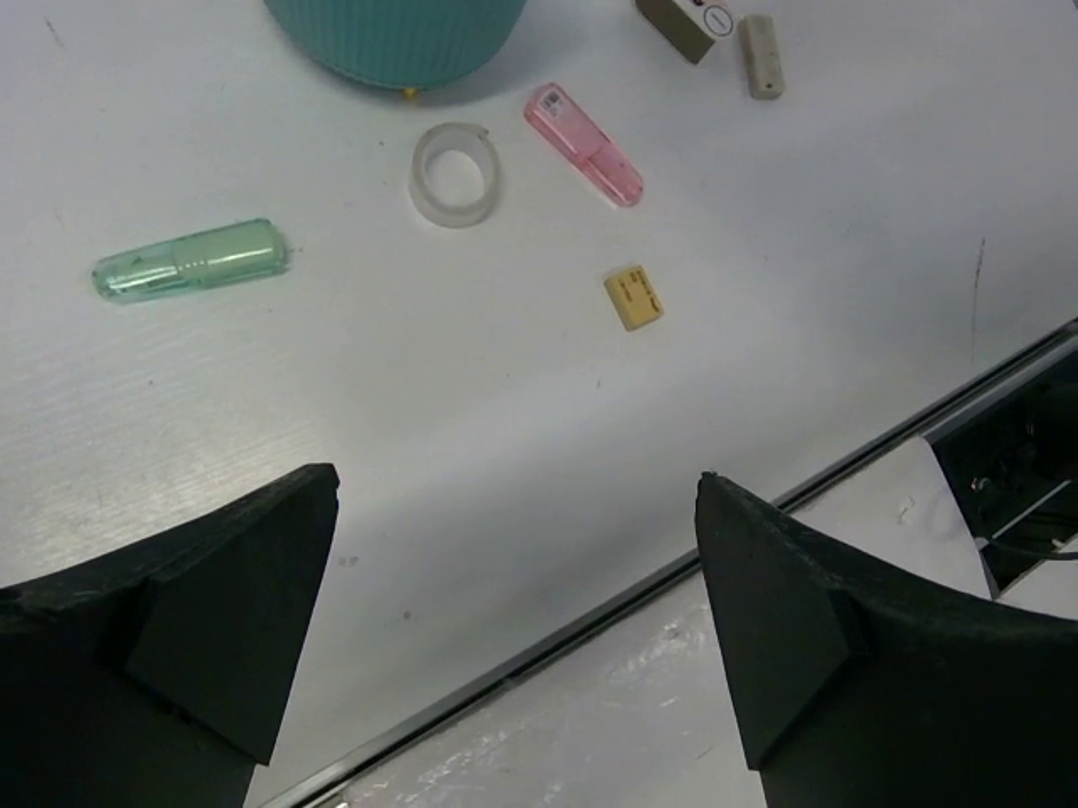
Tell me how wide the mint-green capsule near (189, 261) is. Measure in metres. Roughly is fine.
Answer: Approx. 0.03 m.
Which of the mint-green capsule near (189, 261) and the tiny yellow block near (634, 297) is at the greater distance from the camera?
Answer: The tiny yellow block.
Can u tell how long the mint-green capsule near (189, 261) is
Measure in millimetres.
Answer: Approx. 88 mm.
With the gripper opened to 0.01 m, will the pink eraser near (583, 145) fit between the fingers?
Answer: No.
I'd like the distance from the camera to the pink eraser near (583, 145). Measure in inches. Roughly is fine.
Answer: Approx. 15 in.
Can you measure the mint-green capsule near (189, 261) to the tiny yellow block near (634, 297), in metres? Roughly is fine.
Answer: Approx. 0.23 m.
